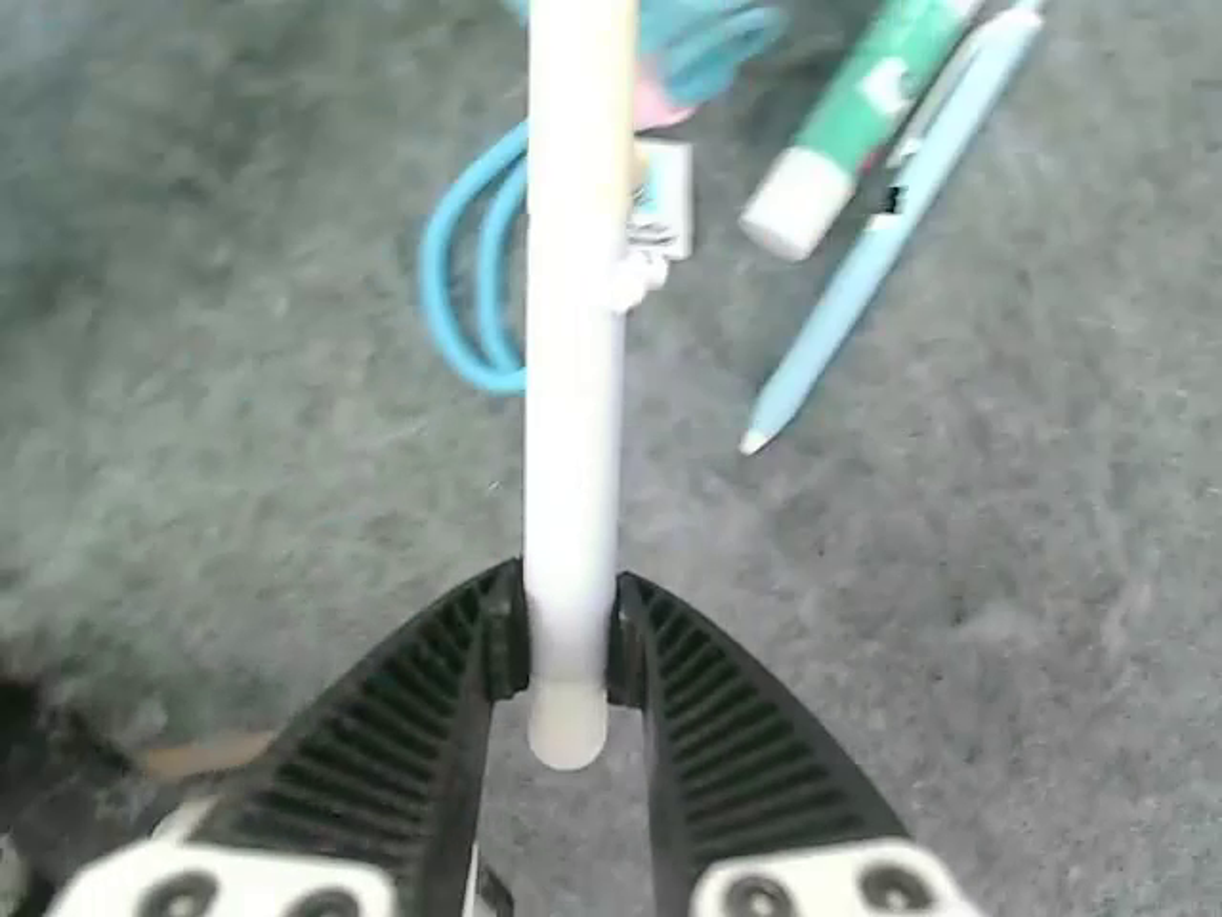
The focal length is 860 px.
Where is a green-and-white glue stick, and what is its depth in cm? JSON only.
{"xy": [808, 186], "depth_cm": 21.8}
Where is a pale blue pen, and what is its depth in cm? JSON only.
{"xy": [974, 81], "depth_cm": 22.3}
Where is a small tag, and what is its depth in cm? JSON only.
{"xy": [659, 224], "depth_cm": 23.0}
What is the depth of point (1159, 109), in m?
0.244
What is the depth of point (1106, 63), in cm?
24.0
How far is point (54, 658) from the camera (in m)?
0.233
